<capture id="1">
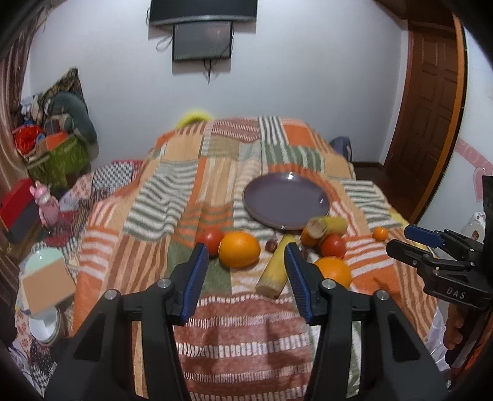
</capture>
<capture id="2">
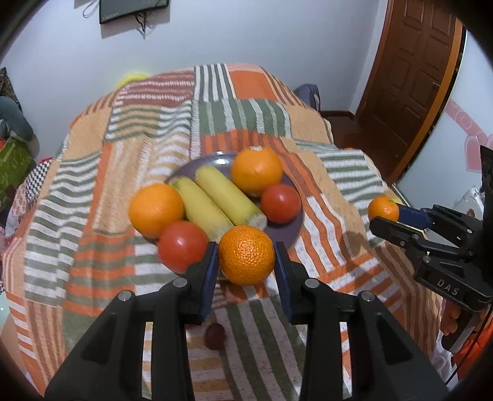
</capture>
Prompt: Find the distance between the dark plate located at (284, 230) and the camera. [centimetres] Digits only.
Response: 21.6

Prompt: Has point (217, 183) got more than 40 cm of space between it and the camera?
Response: no

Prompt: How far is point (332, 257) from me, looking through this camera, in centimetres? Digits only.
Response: 20.6

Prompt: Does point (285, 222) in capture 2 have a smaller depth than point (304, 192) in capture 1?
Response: yes

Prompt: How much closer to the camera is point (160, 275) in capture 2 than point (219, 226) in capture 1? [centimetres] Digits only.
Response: 17.5

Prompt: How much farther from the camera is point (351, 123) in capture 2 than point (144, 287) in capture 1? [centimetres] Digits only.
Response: 154.8

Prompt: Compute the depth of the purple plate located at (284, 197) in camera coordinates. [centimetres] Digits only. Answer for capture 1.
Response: 42.1

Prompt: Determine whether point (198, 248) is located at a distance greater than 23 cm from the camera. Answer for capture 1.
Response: no

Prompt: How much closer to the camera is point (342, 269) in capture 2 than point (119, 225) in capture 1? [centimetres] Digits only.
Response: 9.6

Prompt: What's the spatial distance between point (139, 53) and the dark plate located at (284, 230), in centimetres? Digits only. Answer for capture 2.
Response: 120.4

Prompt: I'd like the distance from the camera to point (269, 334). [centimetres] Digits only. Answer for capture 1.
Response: 17.8

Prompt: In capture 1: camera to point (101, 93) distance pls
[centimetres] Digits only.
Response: 92.9

